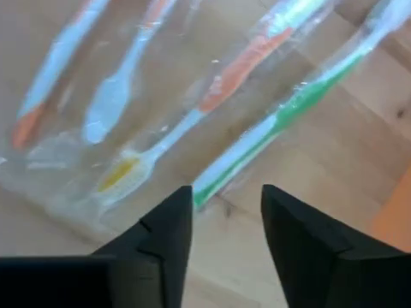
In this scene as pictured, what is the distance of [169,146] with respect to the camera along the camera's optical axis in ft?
0.47

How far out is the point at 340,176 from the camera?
165 mm

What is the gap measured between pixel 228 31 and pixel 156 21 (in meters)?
0.04

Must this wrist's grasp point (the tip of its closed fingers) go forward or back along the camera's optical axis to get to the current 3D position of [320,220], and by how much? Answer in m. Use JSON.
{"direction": "back", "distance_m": 0.034}

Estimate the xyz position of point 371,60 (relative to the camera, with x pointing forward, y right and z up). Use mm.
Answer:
(157, 95, 54)

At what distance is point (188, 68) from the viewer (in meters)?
0.14

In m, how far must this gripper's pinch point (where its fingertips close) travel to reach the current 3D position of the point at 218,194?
0.04

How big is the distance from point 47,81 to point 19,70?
1.2 centimetres

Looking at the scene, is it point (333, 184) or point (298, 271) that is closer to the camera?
point (298, 271)

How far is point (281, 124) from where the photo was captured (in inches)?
6.01

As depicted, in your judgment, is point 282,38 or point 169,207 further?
point 282,38

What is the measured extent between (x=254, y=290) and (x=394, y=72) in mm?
153

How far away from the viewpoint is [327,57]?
0.498ft

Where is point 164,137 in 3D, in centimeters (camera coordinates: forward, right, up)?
(14.2, -2.1, 0.8)

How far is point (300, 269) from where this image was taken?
74 mm

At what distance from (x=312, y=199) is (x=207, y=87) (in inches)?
3.53

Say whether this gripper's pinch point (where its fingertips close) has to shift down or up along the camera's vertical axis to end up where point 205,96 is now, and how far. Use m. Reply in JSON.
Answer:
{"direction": "up", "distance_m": 0.047}

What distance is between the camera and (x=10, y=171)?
5.13 inches

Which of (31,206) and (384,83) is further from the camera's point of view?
(384,83)

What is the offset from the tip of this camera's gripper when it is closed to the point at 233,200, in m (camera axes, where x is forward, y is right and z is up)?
(0.045, 0.004, -0.008)

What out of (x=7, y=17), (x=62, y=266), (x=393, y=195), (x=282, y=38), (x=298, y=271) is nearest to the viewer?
(x=62, y=266)

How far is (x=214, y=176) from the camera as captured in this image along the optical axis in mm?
150

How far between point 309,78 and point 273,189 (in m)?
0.08

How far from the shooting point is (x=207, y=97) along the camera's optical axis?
14.3 cm

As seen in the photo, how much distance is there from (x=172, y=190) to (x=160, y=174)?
0.41 inches

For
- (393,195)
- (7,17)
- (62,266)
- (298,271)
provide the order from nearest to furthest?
(62,266) < (298,271) < (7,17) < (393,195)

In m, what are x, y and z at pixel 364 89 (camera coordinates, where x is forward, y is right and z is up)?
(0.159, 0.092, 0.037)
